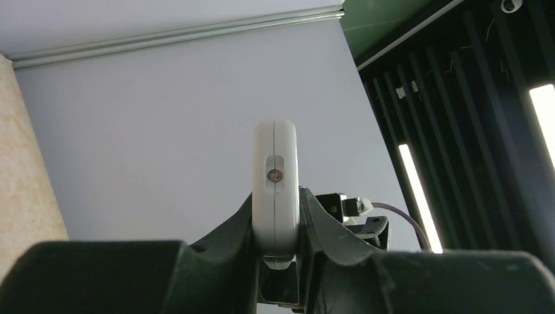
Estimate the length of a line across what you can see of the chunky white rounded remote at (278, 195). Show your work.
Physical size: about 1.7 cm
Endpoints: (252, 195), (298, 195)
Apparent size = 298 - 252 = 46 px
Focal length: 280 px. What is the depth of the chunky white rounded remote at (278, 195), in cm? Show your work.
Distance = focal length * physical size / apparent size = 280 * 1.7 / 46 = 10.3 cm
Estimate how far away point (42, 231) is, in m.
0.533
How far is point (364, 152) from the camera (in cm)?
94.1
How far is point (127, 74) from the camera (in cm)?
75.5
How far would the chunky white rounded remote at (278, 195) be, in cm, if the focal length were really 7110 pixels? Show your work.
Distance = focal length * physical size / apparent size = 7110 * 1.7 / 46 = 262.8 cm
